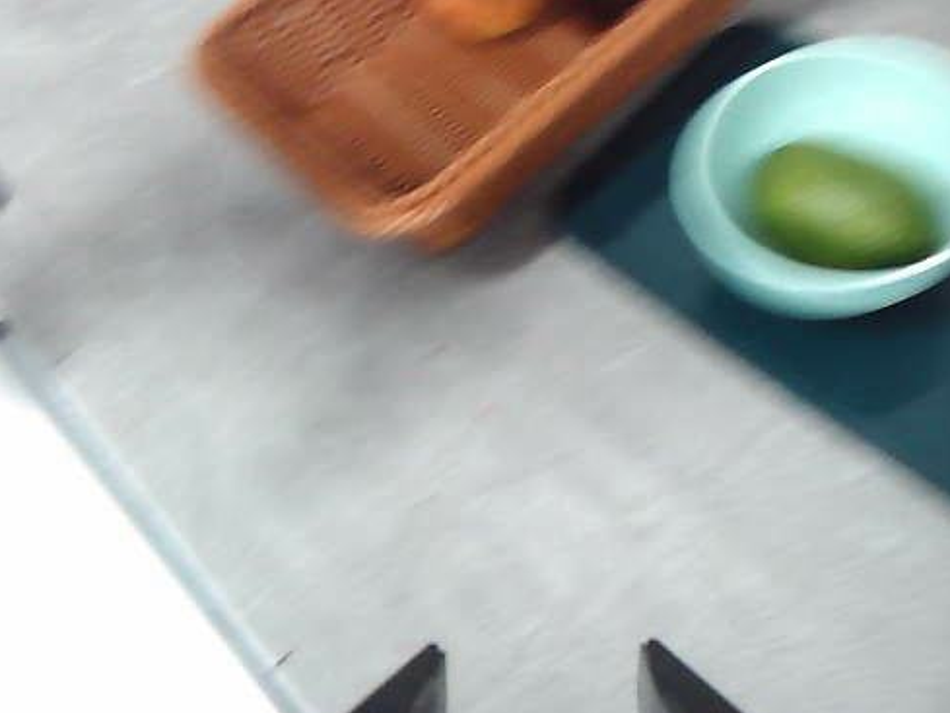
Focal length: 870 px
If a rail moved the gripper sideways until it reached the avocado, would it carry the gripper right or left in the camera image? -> right
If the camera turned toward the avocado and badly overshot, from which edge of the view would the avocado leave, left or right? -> left
